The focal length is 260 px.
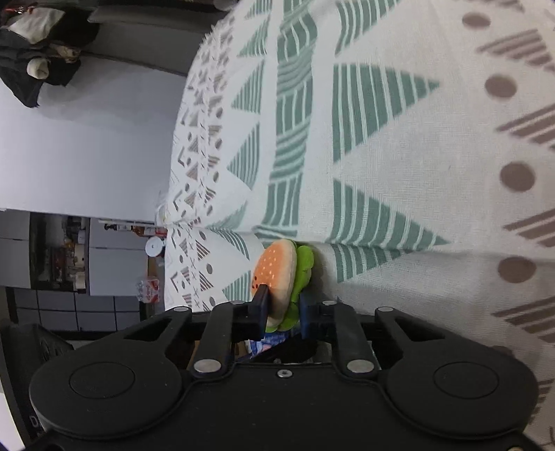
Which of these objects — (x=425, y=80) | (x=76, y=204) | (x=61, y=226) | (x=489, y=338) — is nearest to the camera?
(x=489, y=338)

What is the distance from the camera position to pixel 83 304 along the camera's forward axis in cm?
228.4

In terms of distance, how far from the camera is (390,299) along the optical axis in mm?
123

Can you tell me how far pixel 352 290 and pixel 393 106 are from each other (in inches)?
4.22

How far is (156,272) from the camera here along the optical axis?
234.3 centimetres

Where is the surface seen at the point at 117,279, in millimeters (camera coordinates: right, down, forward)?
(-1586, 530, 2204)

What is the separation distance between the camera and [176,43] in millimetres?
1030

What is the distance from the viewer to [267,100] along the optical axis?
9.44 inches

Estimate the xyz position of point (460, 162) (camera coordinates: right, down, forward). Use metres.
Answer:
(0.084, -0.029, 0.096)

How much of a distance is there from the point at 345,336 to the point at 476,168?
92mm

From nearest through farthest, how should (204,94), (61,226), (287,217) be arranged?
1. (287,217)
2. (204,94)
3. (61,226)

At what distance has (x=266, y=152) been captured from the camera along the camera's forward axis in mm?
239

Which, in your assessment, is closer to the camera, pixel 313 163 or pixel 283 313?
pixel 283 313

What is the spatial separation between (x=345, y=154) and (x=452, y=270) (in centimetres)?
8.9

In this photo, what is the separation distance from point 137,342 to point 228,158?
27.2cm

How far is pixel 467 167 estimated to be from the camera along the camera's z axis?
0.093 m

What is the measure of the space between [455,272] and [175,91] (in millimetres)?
1652

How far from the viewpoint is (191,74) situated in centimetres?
48.3

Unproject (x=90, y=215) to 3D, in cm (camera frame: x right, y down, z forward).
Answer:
(-98.2, -5.4, 111.2)

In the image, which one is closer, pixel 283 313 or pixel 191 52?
pixel 283 313

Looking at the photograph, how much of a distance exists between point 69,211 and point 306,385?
147.1 cm

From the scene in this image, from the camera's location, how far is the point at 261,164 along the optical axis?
24.4 cm

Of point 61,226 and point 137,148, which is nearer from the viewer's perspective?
point 137,148
